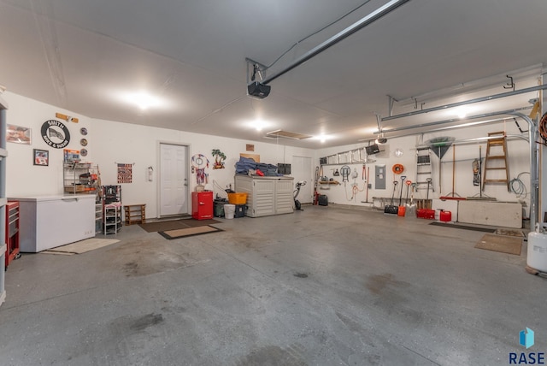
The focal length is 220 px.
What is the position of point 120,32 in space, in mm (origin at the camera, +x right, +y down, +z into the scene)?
(-1528, -1511, 2209)

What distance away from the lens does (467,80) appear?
10.8ft

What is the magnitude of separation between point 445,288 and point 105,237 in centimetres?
550

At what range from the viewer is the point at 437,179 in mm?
6867

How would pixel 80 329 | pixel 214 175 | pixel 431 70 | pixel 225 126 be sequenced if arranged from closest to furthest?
1. pixel 80 329
2. pixel 431 70
3. pixel 225 126
4. pixel 214 175

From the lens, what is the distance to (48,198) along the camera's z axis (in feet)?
11.4

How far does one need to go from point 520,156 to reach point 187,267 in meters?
7.94

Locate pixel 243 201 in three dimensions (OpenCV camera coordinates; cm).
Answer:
(-96, 58, 696)

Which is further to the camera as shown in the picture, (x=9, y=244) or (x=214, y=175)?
(x=214, y=175)

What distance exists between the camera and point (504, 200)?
5.70 metres

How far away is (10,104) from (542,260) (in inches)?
317

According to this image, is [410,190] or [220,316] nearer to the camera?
[220,316]

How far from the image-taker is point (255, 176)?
23.1 feet

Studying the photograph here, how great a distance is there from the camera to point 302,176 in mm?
10117

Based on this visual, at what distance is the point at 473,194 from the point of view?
6191 mm

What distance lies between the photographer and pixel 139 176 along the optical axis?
6012 millimetres

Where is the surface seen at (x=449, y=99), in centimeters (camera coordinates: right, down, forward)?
(322, -153, 404)

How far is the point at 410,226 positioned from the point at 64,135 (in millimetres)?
8245

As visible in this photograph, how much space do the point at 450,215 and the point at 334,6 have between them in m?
6.60

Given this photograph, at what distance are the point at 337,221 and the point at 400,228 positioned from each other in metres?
1.56

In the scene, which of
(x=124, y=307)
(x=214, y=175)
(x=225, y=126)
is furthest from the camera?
(x=214, y=175)

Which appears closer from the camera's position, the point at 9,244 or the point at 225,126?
the point at 9,244

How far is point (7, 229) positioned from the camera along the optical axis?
2887mm
